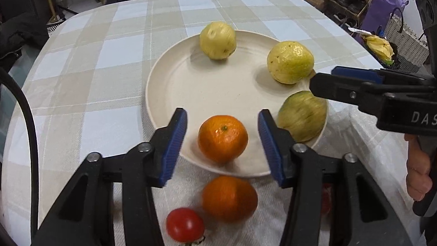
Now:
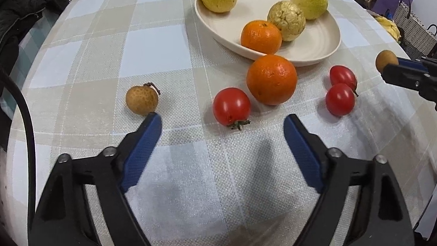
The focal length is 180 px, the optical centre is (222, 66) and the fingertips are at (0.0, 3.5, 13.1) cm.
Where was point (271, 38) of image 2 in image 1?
[231, 144]
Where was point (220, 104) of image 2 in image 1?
[171, 226]
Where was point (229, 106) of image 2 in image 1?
[179, 229]
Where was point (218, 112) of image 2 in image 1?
[170, 232]
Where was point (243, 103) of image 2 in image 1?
[194, 224]
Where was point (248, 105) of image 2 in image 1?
[200, 225]
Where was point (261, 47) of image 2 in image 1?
[219, 158]
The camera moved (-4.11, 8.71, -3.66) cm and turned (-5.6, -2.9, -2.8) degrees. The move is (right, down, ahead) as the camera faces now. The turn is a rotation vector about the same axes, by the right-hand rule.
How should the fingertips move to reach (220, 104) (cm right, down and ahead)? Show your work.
Same point in image 1: (171, 226)
Lens distortion: too large to triangulate
Estimated depth: about 14.8 cm
Right of the camera = (x - centre x) * depth / focal length = (220 - 222) * 14.8 / 180 = -0.2 cm
Down from the camera = (y - centre y) * depth / focal length = (104 - 66) * 14.8 / 180 = 3.1 cm
From the fingertips = (right, down, depth) - fingertips = (-0.2, 3.1, 14.8) - (0.0, 3.5, 13.1) = (-0.2, -0.4, 1.7) cm
Would the fingertips close on that exact spot? no
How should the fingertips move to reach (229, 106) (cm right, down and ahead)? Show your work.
Same point in image 1: (179, 229)
Lens distortion: too large to triangulate
Estimated depth: about 14.5 cm
Right of the camera = (x - centre x) * depth / focal length = (229 - 222) * 14.5 / 180 = 0.6 cm
Down from the camera = (y - centre y) * depth / focal length = (106 - 66) * 14.5 / 180 = 3.2 cm
From the fingertips = (right, down, depth) - fingertips = (0.6, 3.2, 14.5) - (0.0, 3.5, 13.1) = (0.6, -0.3, 1.4) cm
Would the fingertips close on that exact spot? maybe
